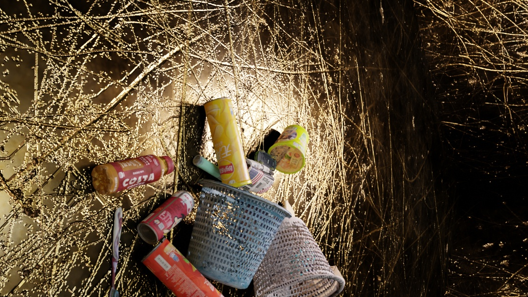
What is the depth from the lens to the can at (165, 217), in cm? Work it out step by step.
Opposite edges: (142, 239), (190, 194)
True span across the view ≈ 13.9 cm
Span in the image = sqrt((190 - 142)^2 + (239 - 194)^2) = 66 px
Focal length ≈ 440 px
Depth = focal length * true span / span in the image = 440 * 13.9 / 66 = 92.7 cm
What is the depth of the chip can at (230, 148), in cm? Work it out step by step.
Opposite edges: (216, 98), (237, 187)
True span across the view ≈ 21.8 cm
Span in the image = sqrt((237 - 216)^2 + (187 - 98)^2) = 91 px
Depth = focal length * true span / span in the image = 440 * 21.8 / 91 = 105.4 cm
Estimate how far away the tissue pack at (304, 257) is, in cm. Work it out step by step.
Opposite edges: (309, 233), (308, 275)
True span across the view ≈ 13.1 cm
Span in the image = sqrt((309 - 308)^2 + (275 - 233)^2) = 42 px
Depth = focal length * true span / span in the image = 440 * 13.1 / 42 = 137.2 cm
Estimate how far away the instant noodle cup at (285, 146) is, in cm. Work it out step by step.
Opposite edges: (290, 125), (290, 173)
True span across the view ≈ 14.3 cm
Span in the image = 173 - 125 = 48 px
Depth = focal length * true span / span in the image = 440 * 14.3 / 48 = 131.1 cm
